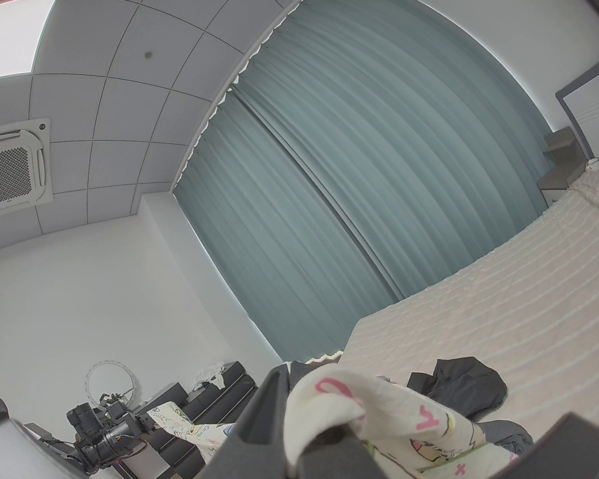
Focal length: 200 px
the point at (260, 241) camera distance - 2.0 m
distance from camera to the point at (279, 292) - 2.0 m
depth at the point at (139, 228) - 2.3 m
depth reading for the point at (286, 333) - 2.1 m
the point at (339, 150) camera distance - 1.5 m
